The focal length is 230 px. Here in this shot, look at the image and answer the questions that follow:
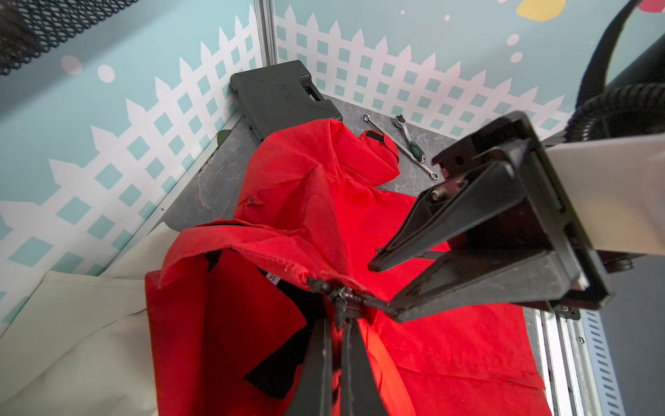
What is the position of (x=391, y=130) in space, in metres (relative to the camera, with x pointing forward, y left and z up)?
(0.620, -0.148, 0.179)

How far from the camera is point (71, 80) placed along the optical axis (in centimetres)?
28.2

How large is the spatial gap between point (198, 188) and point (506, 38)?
68.8cm

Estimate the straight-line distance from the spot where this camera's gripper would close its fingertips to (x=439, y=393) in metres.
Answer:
0.341

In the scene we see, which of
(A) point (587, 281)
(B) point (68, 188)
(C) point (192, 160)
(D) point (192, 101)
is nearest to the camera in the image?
(A) point (587, 281)

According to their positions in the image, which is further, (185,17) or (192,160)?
(192,160)

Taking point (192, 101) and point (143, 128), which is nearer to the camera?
point (143, 128)

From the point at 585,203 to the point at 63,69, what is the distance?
491 millimetres

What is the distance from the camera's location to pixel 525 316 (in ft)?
1.382

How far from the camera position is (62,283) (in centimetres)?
30.7

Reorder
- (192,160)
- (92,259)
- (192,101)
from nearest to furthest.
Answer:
(92,259), (192,101), (192,160)

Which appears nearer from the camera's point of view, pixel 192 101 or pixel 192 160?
pixel 192 101

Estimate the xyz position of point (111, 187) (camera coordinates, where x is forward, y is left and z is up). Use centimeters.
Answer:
(36.5, 35.4, 2.2)

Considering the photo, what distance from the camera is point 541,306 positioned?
0.442ft

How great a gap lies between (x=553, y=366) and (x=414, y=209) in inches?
18.35

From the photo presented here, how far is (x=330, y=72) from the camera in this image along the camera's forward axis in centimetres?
65.5

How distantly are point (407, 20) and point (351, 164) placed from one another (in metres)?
0.319

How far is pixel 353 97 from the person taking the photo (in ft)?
2.271

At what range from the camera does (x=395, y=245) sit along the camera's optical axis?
0.129 m

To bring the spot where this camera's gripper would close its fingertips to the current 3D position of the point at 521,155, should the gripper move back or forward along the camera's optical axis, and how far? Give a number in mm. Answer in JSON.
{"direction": "forward", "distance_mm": 20}

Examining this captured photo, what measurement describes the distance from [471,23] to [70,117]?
26.95 inches

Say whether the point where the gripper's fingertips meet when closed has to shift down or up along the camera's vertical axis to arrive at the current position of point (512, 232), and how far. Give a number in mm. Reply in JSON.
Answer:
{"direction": "up", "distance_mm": 35}

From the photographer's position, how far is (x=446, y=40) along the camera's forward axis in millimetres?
512

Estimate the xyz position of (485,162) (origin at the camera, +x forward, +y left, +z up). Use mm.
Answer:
(128, -82, 20)

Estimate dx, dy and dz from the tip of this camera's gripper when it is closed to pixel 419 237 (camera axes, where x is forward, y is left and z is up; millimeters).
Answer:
(21, -42, 34)

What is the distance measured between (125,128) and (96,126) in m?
0.040

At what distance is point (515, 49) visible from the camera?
19.07 inches
